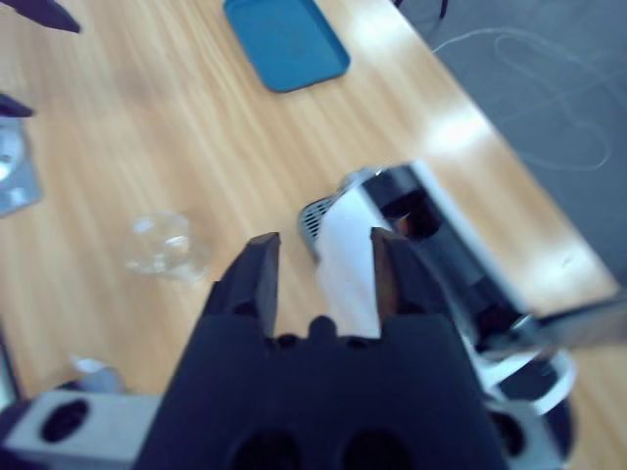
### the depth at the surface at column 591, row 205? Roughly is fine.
~145 centimeters

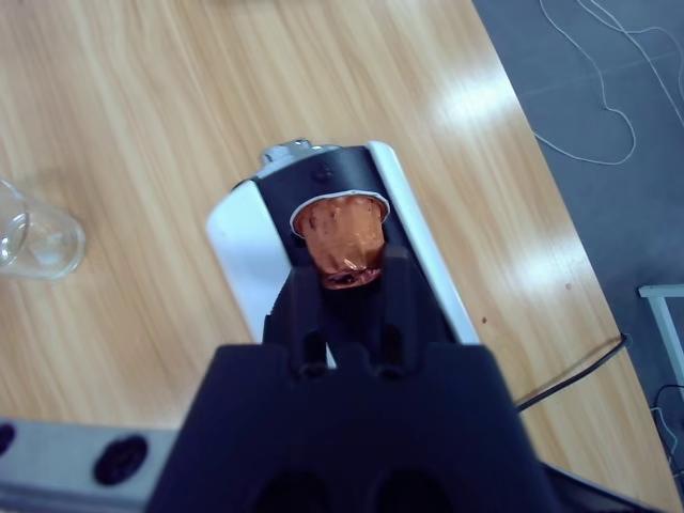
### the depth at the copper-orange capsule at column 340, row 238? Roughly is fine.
~11 centimeters

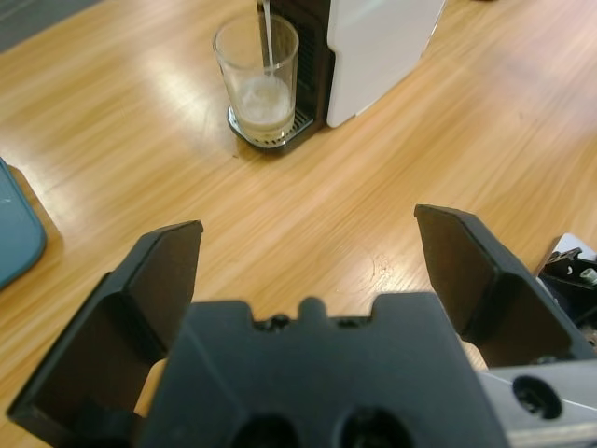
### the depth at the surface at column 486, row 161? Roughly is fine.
~34 centimeters

